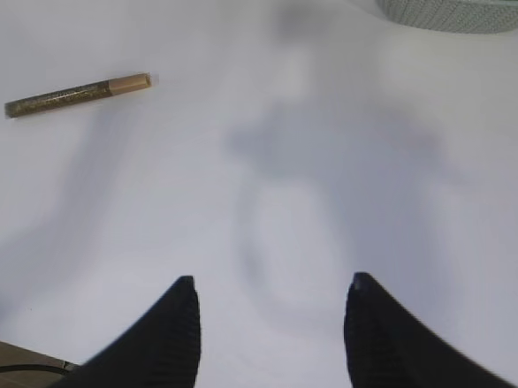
**Question:** In gripper-forward terms, how far away is the glue pen from the tips? Round it.
**Answer:** Roughly 28cm.

**Question:** On which side, left or right, of the fingers is the glue pen?
**Answer:** Left, I think.

